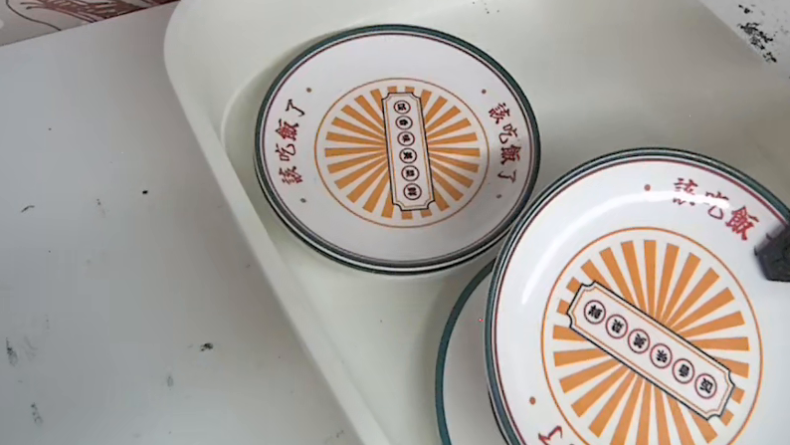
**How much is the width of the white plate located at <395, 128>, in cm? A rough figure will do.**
Close to 18 cm.

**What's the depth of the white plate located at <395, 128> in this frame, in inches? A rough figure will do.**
18 in, roughly.

